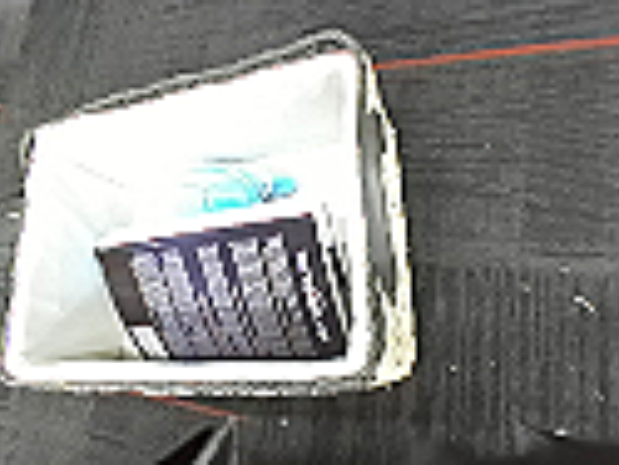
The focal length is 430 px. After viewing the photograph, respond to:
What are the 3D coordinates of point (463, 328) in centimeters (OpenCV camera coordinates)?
(15.4, 9.7, 43.6)

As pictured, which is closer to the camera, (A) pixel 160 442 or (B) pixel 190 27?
(A) pixel 160 442

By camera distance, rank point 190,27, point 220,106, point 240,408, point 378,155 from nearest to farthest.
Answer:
point 378,155 < point 220,106 < point 240,408 < point 190,27

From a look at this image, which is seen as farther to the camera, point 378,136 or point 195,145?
point 195,145

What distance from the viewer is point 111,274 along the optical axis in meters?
0.45

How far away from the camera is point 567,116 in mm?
451

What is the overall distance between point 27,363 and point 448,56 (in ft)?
1.87

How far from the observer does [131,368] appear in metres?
0.37

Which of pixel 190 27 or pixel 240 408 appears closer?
pixel 240 408

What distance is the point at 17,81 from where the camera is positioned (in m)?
0.82

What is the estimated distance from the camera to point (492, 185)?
46.2 centimetres

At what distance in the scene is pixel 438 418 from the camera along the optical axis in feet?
1.39

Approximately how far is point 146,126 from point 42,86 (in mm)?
471

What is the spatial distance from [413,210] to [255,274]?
0.20 meters

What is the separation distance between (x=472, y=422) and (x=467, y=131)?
0.998 ft

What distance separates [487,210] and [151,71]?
55.4 cm

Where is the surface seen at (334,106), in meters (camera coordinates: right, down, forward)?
(0.024, -0.126, 0.433)

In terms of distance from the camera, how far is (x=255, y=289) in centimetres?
40.4

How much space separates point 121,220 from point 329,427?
1.235 ft

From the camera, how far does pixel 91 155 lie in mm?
517

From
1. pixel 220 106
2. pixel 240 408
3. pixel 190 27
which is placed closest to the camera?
pixel 220 106

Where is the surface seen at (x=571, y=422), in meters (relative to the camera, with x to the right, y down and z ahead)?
(0.232, 0.169, 0.385)

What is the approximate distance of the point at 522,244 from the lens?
0.44 metres
